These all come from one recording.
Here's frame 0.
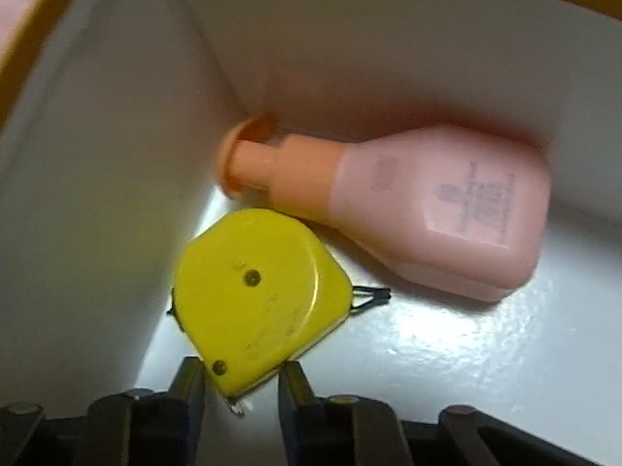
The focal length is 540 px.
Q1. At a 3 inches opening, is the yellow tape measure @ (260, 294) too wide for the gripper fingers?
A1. No.

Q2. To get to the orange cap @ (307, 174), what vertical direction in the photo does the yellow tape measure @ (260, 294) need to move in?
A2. Up.

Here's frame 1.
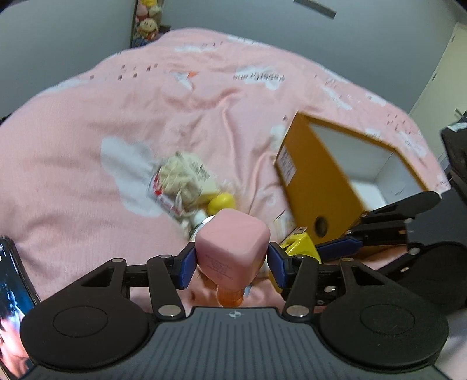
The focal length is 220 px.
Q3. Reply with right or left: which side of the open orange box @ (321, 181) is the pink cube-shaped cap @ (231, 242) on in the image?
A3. Left.

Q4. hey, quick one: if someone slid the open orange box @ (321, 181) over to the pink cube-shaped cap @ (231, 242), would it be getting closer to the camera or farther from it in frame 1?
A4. Closer.

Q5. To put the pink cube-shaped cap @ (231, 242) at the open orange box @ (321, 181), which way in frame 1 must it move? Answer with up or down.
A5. Up.

